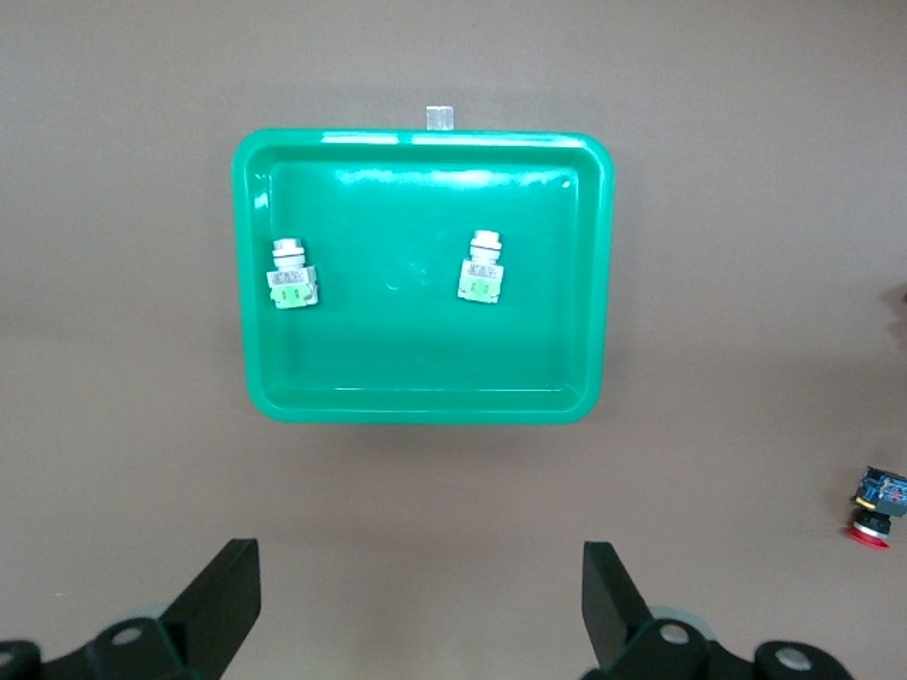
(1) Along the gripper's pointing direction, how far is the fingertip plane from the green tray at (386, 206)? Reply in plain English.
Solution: The green tray lies ahead of the gripper tips, along the gripper axis, by 35.8 centimeters.
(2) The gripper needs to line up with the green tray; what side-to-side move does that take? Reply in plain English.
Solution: The side offset from the fingertips to the green tray works out to 5.7 centimeters left.
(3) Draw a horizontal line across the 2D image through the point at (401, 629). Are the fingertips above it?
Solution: Yes.
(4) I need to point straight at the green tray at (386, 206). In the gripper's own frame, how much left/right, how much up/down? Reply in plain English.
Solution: In the gripper's own frame, pointing the fingers straight at the green tray at (386, 206) calls for a shift of 5.7 centimeters left and 16.1 centimeters up.
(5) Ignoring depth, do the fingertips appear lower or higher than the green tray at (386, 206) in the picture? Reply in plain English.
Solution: The fingertips are lower in the picture.
